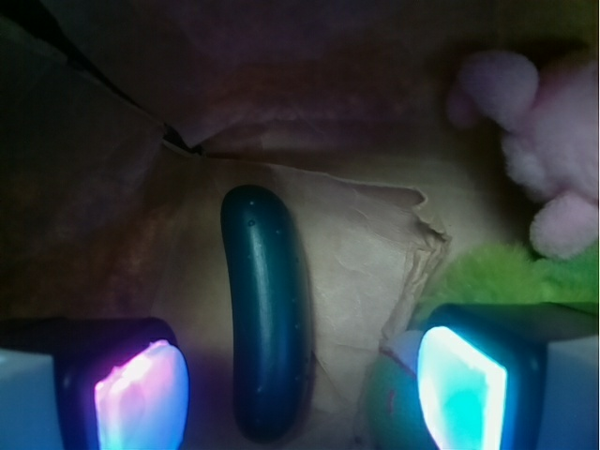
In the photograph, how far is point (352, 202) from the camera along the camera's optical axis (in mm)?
101

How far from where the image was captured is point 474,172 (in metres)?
0.09

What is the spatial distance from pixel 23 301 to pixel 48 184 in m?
0.04

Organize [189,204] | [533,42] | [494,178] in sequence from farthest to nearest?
[189,204]
[494,178]
[533,42]

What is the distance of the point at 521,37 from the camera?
0.07m

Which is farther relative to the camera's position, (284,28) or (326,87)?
(326,87)

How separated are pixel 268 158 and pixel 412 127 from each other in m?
0.05

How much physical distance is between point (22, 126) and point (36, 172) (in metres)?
0.01

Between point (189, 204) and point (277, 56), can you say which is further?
point (189, 204)

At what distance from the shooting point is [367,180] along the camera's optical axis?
0.330 ft

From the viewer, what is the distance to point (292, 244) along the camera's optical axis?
0.10 metres

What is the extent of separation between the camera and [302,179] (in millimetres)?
107

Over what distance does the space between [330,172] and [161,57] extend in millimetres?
60

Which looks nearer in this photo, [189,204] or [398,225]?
[398,225]

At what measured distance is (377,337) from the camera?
9.1cm

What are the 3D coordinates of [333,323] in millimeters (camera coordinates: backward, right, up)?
(-95, 15, -29)

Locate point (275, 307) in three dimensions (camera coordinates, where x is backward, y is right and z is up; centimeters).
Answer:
(-8.6, -0.3, -2.2)

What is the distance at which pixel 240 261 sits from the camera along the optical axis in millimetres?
91

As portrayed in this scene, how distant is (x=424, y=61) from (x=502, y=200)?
4.7 centimetres

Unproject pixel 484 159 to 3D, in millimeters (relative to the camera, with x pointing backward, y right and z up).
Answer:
(-92, 61, 21)

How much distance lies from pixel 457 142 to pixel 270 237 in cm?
6.5

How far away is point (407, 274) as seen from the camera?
0.09m

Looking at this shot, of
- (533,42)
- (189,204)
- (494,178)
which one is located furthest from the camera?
(189,204)
